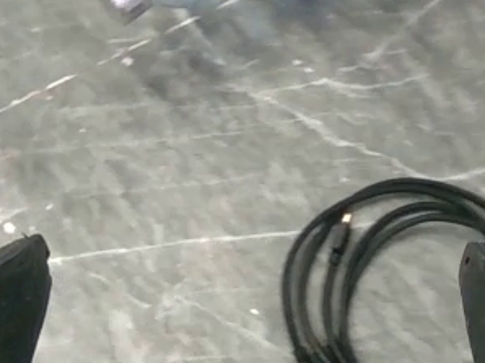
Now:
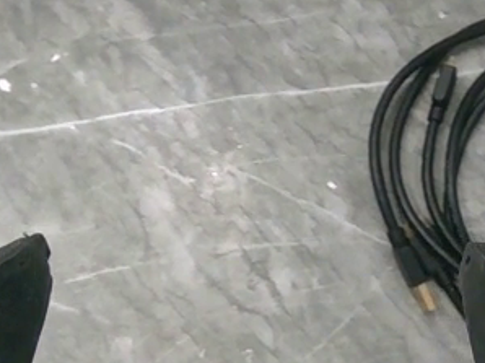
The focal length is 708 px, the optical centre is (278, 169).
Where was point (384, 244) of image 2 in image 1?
[292, 359]
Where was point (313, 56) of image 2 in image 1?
[244, 210]
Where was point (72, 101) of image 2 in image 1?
[61, 241]
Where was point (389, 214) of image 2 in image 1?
[295, 335]
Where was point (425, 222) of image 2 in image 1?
[322, 342]
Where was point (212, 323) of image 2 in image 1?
out of view
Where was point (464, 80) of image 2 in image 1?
[358, 230]
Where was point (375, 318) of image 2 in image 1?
out of view
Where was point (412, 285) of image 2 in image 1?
out of view
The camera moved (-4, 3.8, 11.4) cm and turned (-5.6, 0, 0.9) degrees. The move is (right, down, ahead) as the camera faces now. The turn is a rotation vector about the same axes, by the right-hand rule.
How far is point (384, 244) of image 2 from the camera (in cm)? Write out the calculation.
In image 1: (292, 359)
Lens distortion: small
Corrected for the turn = (292, 359) rotated by (5.6, 0, -0.9) degrees = (294, 286)
Parallax in x = 294 - 384 = -90 px
Pixels from centre = 294 - 278 = 16 px
Depth = (focal length * move right - pixels from centre * move ahead) / parallax = (708 * (-4) - 16 * 11.4) / (-90) = (-2832 - 182.4) / (-90) = -3014.4 / (-90) = 33.5 cm
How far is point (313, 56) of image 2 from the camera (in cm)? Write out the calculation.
In image 1: (244, 210)
Lens distortion: small
Corrected for the turn = (244, 210) rotated by (5.6, 0, -0.9) degrees = (244, 141)
Parallax in y = 141 - 56 = 85 px
Pixels from centre = 141 - 169 = -28 px
Depth = (focal length * move down - pixels from centre * move ahead) / parallax = (708 * 3.8 - (-28) * 11.4) / 85 = (2690.4 - (-319.2)) / 85 = 3009.6 / 85 = 35.4 cm
